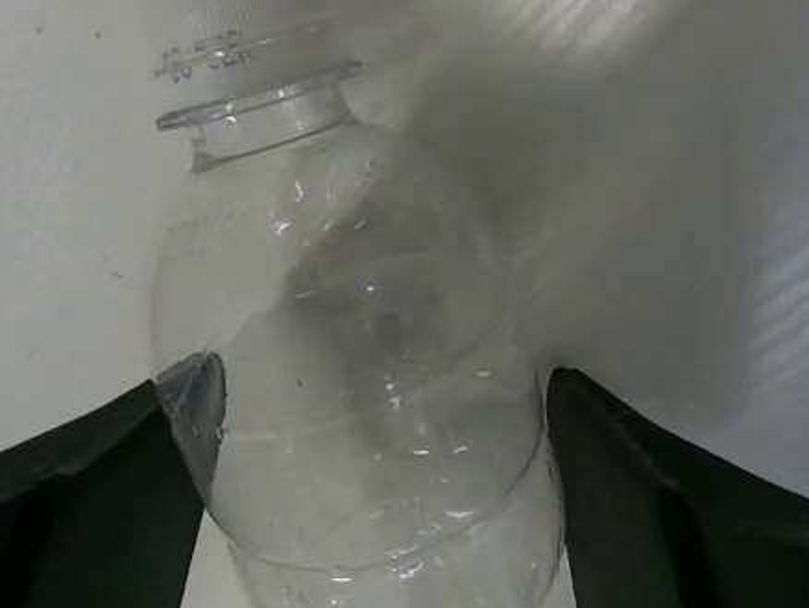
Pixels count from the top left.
I need to move sideways to line up with the bottle at pixel (x=350, y=392), and the move is 0.005 metres to the left.
In this image, the depth of the bottle at pixel (x=350, y=392) is roughly 0.126 metres.
Straight-line range from the fingertips to the white cap: 0.077 metres.
